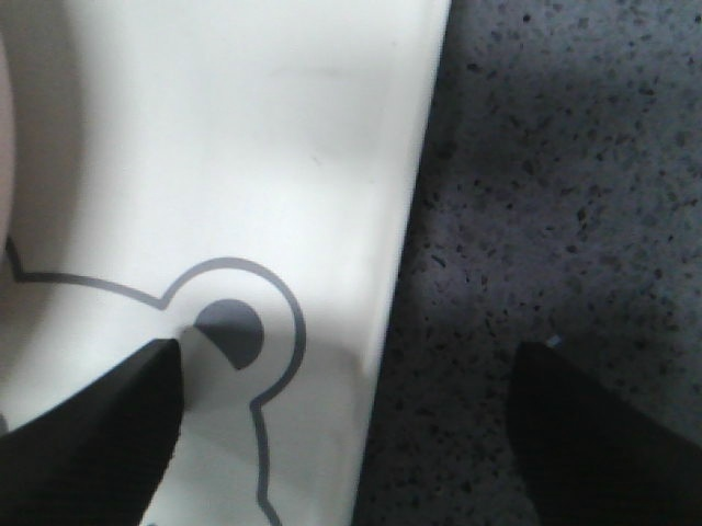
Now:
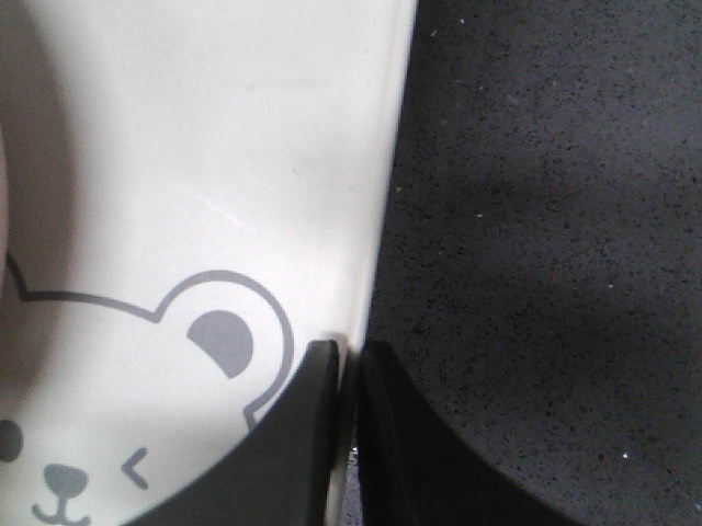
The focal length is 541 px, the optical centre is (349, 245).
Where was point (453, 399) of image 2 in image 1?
out of view
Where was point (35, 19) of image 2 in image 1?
out of view
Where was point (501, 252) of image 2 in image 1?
out of view
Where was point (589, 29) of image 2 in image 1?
out of view
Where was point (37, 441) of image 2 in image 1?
out of view
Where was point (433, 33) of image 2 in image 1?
[549, 128]
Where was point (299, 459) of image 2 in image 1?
on the gripper
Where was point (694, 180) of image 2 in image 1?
out of view
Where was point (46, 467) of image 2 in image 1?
out of view
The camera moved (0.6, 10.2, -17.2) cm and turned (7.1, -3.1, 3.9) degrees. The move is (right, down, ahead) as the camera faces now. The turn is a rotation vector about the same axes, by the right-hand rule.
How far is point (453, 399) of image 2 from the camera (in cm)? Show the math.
Match in image 1: out of view, so can't triangulate
Depth by eye: about 26.5 cm
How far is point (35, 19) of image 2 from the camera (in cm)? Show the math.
Match in image 1: out of view, so can't triangulate
Depth by eye: about 14.3 cm
